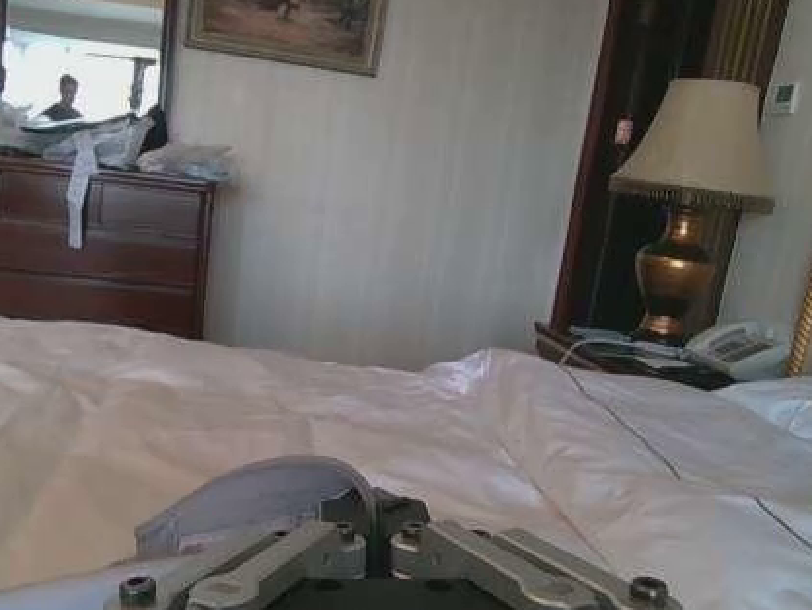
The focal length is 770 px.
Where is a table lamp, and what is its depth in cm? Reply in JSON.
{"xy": [698, 160], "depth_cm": 199.3}
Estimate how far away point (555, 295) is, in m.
3.540
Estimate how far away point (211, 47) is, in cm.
315.1
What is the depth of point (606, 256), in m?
3.386
